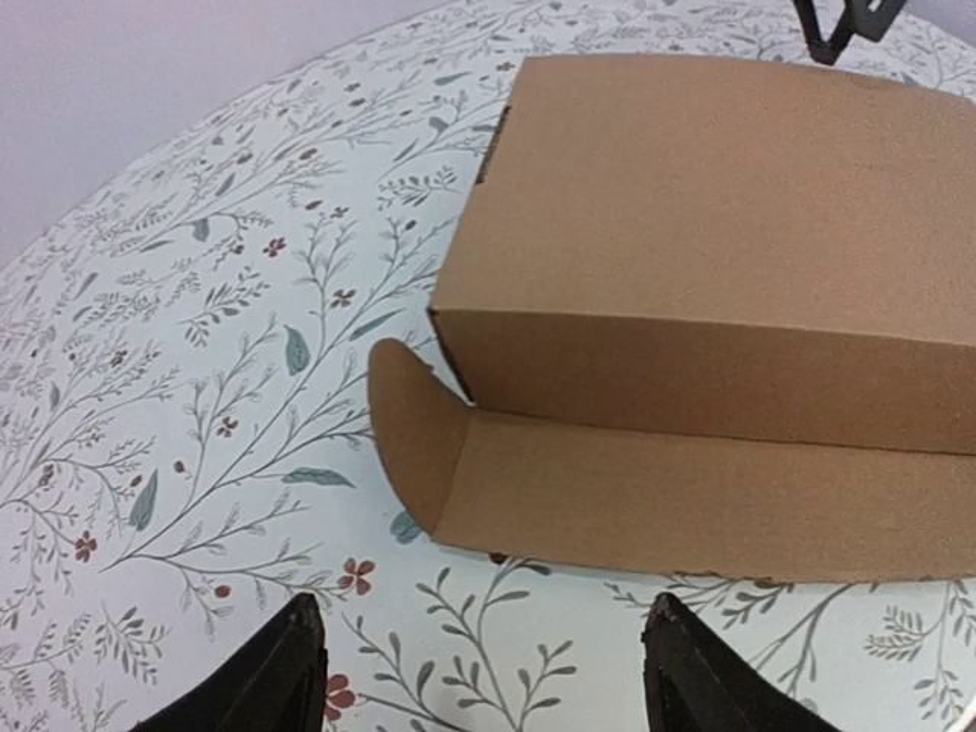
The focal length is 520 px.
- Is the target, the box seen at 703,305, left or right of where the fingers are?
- Right
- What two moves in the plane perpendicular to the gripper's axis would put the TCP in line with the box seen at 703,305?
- Right: 61 mm; up: 42 mm
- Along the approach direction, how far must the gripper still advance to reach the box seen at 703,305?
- About 69 mm
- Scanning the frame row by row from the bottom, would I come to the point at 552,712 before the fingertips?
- Yes
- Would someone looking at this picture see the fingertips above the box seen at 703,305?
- No
